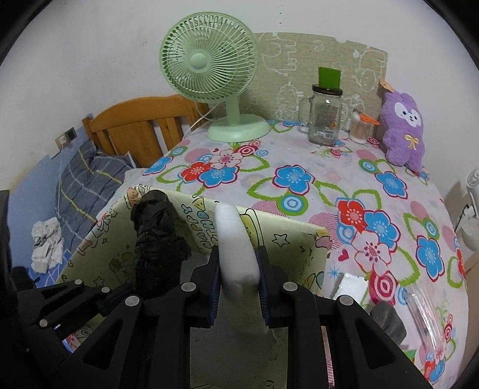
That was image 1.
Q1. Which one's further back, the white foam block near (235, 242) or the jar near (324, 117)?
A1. The jar

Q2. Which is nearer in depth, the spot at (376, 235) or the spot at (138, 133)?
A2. The spot at (376, 235)

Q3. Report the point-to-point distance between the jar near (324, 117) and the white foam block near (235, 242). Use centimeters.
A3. Approximately 38 cm

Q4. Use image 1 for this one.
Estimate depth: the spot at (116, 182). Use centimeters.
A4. Approximately 72 cm

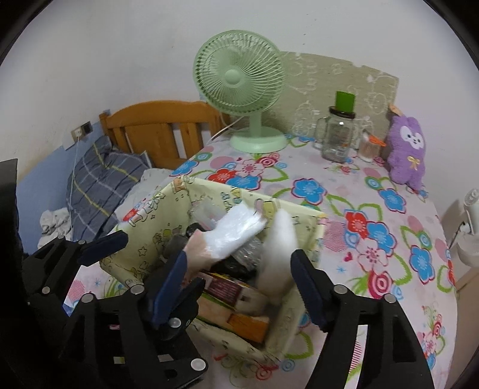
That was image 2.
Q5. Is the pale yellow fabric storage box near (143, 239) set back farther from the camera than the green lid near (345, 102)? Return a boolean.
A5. False

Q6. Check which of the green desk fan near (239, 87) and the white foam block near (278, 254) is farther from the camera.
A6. The green desk fan

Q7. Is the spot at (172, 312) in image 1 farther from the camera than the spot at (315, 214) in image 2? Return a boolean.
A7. False

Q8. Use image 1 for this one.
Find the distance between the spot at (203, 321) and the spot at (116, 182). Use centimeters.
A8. Approximately 86 cm

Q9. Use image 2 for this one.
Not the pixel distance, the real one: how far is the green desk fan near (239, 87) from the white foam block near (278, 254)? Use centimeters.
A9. Approximately 35 cm

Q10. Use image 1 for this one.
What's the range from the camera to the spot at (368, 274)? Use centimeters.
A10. Approximately 17 cm

